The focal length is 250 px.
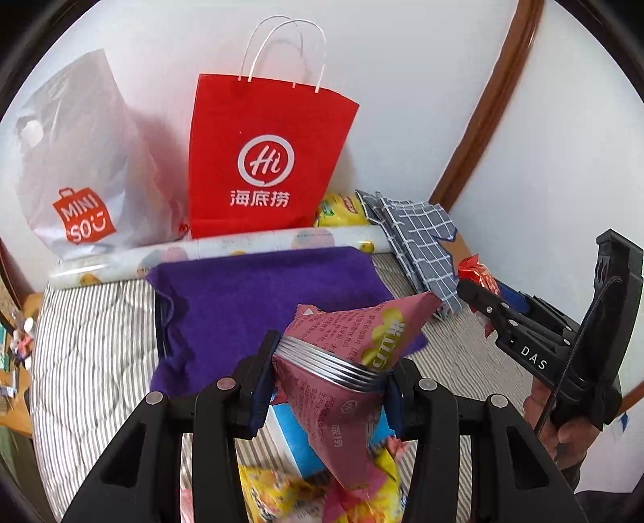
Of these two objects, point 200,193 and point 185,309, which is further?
point 200,193

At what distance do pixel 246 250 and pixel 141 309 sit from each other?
0.183m

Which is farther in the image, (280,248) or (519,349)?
(280,248)

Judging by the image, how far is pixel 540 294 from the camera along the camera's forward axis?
1.552 feet

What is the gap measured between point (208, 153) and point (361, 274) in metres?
0.310

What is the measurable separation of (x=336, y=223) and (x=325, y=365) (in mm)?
419

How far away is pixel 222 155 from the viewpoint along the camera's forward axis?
29.3 cm

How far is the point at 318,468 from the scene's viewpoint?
0.560 ft

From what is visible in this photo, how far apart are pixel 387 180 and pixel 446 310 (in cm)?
37.5

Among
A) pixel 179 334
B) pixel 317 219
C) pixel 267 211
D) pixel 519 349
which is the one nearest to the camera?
pixel 519 349

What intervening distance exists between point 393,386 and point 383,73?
0.542 meters

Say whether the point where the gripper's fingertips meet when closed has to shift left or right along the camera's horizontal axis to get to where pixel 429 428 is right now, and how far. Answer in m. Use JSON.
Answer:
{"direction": "right", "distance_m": 0.029}

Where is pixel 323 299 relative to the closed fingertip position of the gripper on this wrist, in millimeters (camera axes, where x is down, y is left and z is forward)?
(5, 6, 251)

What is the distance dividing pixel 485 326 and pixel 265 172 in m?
0.342

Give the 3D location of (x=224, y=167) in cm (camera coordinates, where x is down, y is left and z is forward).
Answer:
(-15.2, 14.7, 30.9)

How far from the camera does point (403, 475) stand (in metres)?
0.222

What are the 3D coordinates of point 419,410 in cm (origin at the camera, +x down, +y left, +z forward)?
(4.4, -3.0, 6.8)

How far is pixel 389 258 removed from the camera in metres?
0.531

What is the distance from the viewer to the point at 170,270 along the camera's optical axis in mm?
294

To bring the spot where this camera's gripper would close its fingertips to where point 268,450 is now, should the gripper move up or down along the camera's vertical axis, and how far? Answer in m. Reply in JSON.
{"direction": "down", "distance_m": 0.156}

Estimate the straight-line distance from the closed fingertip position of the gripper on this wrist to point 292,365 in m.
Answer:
0.040

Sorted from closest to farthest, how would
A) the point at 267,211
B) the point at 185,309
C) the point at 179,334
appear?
the point at 179,334 < the point at 185,309 < the point at 267,211

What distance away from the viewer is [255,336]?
0.999ft

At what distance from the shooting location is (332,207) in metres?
0.504

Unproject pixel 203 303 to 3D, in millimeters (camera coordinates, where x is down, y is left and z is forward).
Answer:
(40, 170, 309)

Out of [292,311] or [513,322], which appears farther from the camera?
[292,311]

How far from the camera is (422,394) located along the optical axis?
0.232ft
